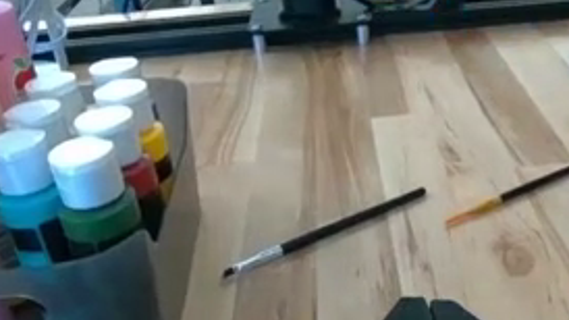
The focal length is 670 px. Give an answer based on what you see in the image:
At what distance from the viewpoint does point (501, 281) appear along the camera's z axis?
13.40 inches

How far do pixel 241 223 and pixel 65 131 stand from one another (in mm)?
127

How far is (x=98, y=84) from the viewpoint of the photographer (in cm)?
38.1

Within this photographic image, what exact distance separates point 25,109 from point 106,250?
112 millimetres

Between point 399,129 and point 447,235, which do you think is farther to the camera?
point 399,129

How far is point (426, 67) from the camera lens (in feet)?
2.065

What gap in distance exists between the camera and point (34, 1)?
63.1cm

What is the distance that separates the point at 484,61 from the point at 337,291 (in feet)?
1.179

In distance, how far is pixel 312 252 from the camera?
38.9 cm

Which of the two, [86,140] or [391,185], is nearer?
[86,140]

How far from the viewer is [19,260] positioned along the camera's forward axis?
33.5 cm

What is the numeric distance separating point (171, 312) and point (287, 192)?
0.487 ft

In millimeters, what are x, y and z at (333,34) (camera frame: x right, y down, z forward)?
(54, -131, 723)

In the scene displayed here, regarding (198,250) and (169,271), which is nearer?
(169,271)

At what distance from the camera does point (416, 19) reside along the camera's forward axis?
0.723 m

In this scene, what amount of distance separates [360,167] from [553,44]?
0.976 ft

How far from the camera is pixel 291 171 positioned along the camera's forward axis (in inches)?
18.89

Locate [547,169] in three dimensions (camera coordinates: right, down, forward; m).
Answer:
(0.177, 0.006, 0.436)

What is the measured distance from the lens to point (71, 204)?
0.296 meters

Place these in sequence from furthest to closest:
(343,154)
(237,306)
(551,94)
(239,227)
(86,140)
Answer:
(551,94)
(343,154)
(239,227)
(237,306)
(86,140)

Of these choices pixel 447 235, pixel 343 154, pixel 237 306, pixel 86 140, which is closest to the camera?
pixel 86 140

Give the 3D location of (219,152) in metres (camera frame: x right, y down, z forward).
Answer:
(-0.048, -0.004, 0.522)

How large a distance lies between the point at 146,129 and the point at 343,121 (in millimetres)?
219
